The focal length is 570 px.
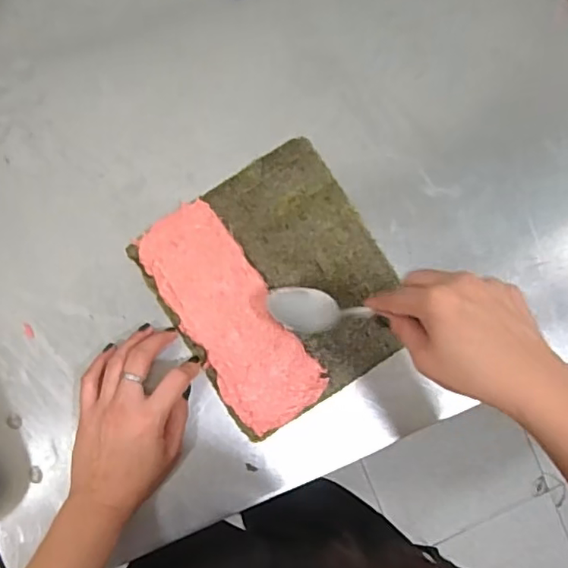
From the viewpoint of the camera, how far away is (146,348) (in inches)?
16.57

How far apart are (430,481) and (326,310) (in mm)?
1003

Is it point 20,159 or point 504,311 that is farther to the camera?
point 20,159

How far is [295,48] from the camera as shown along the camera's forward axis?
20.85 inches

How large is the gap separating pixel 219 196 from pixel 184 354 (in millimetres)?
136

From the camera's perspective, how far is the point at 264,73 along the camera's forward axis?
51.9cm

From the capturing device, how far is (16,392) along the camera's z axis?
1.398ft

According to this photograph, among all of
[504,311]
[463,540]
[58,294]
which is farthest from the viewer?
[463,540]

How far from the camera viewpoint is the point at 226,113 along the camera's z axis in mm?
506

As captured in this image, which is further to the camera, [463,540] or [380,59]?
[463,540]

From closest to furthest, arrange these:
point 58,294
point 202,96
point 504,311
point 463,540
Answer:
point 504,311, point 58,294, point 202,96, point 463,540

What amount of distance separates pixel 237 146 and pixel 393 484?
0.995 m

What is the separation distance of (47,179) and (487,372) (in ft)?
1.192

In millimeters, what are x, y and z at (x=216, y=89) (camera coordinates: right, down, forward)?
(-61, -160, 508)

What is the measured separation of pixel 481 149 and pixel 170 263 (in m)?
0.298

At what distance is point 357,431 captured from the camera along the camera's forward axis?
489 mm

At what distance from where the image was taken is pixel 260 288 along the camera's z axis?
473 mm

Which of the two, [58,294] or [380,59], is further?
[380,59]

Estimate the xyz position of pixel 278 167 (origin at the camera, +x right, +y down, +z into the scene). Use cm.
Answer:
(-0.8, -9.5, 50.7)

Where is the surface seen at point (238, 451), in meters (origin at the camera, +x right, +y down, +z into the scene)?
(-0.040, 0.140, 0.454)

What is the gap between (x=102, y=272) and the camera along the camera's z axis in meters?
0.460

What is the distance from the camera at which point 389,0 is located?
0.557 m

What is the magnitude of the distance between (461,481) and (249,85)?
1112 millimetres
